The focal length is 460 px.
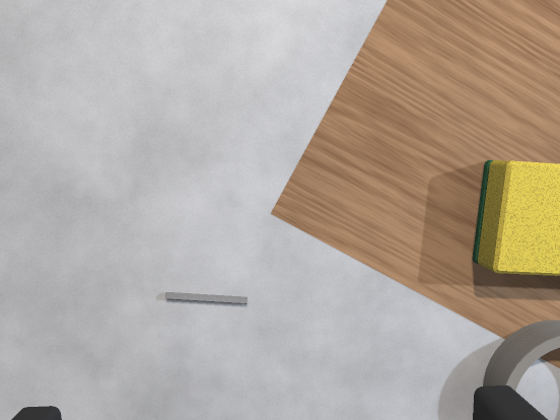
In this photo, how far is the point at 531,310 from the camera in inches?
12.27

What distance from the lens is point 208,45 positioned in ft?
0.903

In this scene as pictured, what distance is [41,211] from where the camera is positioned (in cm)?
28.0

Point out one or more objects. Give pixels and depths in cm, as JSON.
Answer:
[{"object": "sponge", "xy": [540, 219], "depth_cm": 27.3}]

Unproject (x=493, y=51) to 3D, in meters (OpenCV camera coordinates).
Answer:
(0.132, -0.098, 0.288)

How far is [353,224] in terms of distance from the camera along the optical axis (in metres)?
0.295

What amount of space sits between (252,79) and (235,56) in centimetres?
1.6

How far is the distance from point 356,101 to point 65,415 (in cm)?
27.4

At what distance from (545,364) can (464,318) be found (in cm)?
7.0

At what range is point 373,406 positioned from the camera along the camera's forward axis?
312 millimetres

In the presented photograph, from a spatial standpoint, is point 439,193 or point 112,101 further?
point 439,193

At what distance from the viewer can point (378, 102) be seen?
0.287 m

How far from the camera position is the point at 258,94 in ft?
0.922

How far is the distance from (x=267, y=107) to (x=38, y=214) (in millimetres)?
154

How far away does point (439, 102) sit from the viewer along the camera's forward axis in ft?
0.950

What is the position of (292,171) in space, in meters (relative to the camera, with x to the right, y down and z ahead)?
(0.008, -0.024, 0.288)
